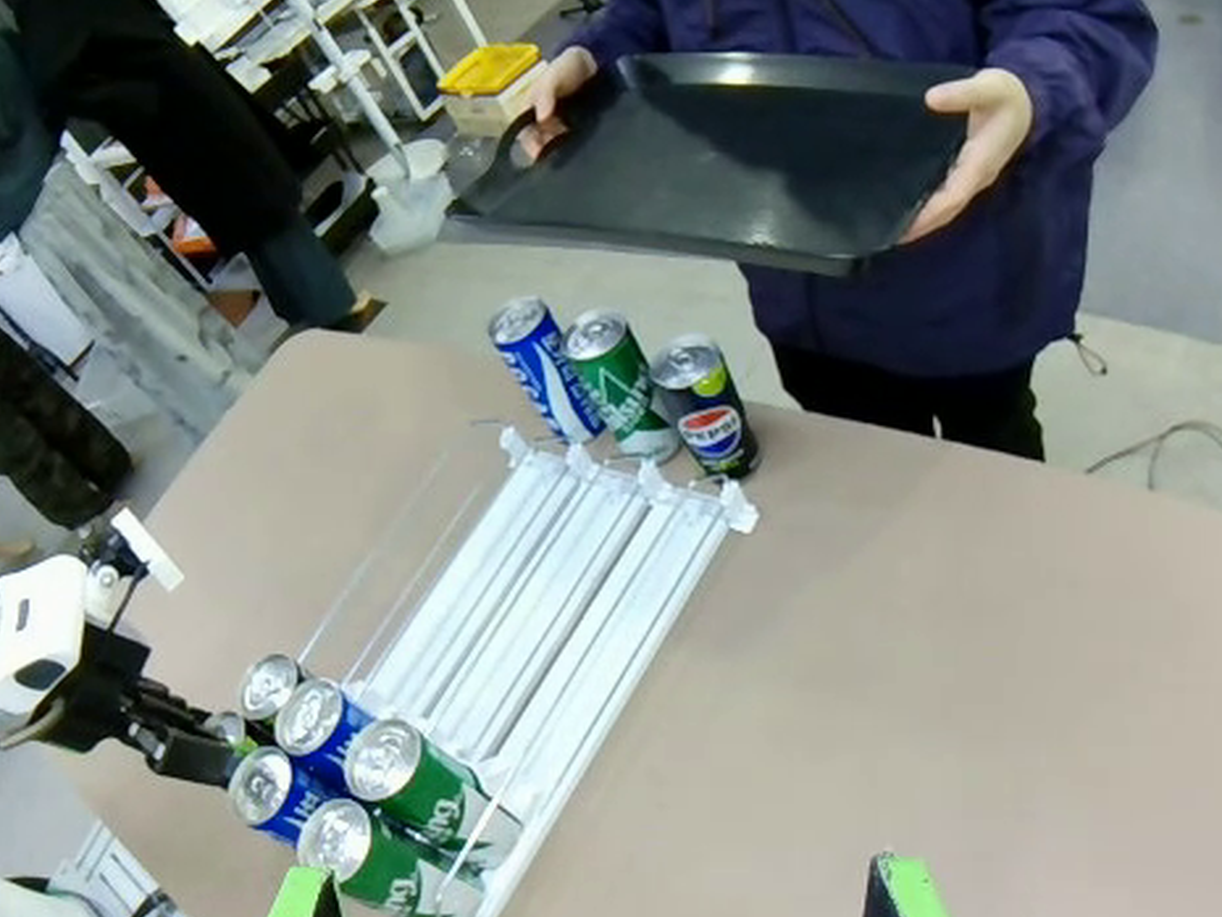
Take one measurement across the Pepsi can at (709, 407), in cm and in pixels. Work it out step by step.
True size ≈ 4.9 cm
Edges: (675, 423), (738, 395)
Apparent size = √((738 − 675)² + (423 − 395)²) = 69 px
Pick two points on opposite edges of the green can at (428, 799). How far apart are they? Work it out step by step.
True size ≈ 5.0 cm
Edges: (409, 829), (456, 759)
Apparent size = √((456 − 409)² + (829 − 759)²) = 84 px
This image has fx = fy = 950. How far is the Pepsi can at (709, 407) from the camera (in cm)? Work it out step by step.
Distance = focal length × true size ÷ apparent size = 950 × 4.9 ÷ 69 = 67.5 cm
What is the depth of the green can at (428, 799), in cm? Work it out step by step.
Distance = focal length × true size ÷ apparent size = 950 × 5.0 ÷ 84 = 56.5 cm
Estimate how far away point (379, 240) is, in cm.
299.7
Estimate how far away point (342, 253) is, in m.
3.151
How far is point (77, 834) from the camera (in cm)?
208.4
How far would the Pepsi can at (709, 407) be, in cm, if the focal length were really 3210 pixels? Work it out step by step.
Distance = focal length × true size ÷ apparent size = 3210 × 4.9 ÷ 69 = 228.0 cm
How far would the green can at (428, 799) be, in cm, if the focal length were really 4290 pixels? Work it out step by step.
Distance = focal length × true size ÷ apparent size = 4290 × 5.0 ÷ 84 = 255.4 cm
